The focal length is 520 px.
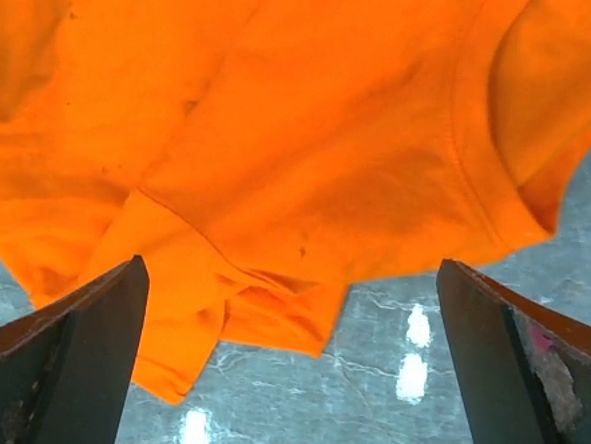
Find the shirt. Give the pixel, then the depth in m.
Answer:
(273, 104), 0.256 m

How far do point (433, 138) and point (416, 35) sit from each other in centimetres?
4.8

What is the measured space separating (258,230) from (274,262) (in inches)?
0.65

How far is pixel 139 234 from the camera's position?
256 mm

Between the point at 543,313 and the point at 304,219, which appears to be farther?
the point at 304,219

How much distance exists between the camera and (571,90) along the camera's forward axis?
230 mm

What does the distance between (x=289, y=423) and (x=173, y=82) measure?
20.1cm

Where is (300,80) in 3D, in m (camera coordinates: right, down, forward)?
(0.002, -0.069, 0.252)

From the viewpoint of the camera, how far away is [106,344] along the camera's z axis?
118mm

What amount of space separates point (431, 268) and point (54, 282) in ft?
0.685

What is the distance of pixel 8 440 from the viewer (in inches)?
3.13

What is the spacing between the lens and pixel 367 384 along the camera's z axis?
0.954 ft

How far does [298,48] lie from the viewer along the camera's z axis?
0.817 ft

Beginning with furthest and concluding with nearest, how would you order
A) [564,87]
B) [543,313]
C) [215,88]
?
1. [215,88]
2. [564,87]
3. [543,313]

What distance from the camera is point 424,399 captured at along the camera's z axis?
0.286 m

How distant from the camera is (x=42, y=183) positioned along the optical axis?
28.7 centimetres

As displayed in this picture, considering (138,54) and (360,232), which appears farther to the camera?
(138,54)

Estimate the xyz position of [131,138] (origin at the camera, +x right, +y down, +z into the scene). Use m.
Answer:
(-0.088, -0.045, 0.278)
